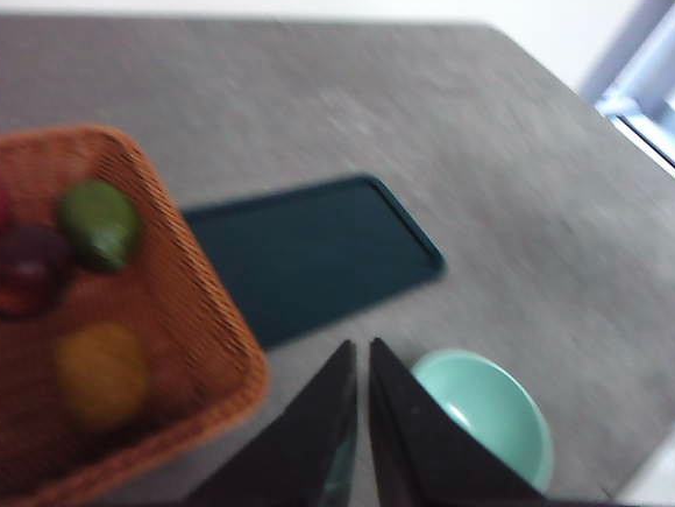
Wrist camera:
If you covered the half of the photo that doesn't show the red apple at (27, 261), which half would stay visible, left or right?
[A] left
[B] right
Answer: [A] left
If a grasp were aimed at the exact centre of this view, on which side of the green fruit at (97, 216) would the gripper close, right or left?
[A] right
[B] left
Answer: [A] right
